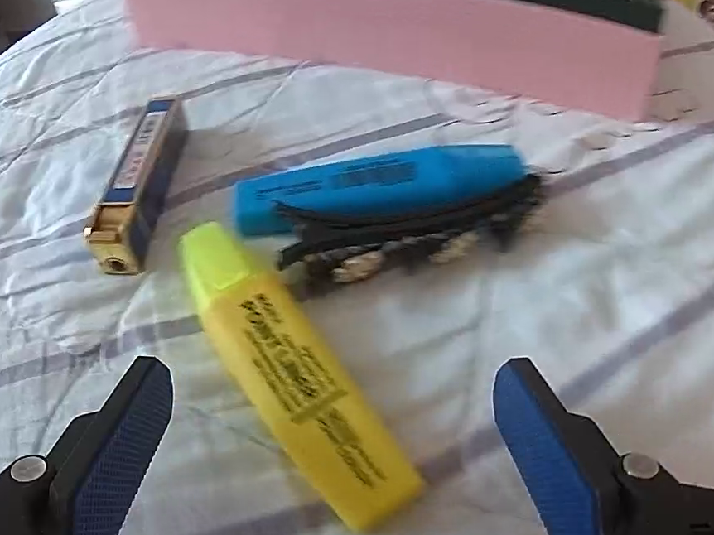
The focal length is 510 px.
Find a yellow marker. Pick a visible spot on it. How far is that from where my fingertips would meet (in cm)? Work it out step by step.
Where the fingertips would meet: at (334, 373), depth ≈ 12.9 cm
Yellow marker: at (272, 352), depth ≈ 13.0 cm
Forward = object depth - fingertip depth = 13.0 - 12.9 = 0.1 cm
Right of the fingertips ≈ -1.6 cm
Down from the fingertips ≈ -0.6 cm
Distance = √(forward² + right² + down²) = √(0.1² + (-1.6)² + (-0.6)²) = 1.7 cm
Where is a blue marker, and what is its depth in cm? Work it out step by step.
Pixel: (420, 180)
Opposite edges: (233, 210), (523, 162)
Apparent size = √((523 - 233)² + (210 - 162)²) = 294 px
Real size ≈ 10.3 cm
Depth = focal length × real size / apparent size = 510 × 10.3 / 294 = 17.9 cm
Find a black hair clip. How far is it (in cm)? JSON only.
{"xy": [337, 251], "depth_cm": 15.5}
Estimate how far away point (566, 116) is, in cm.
20.9
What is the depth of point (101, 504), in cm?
7.1
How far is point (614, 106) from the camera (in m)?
0.205
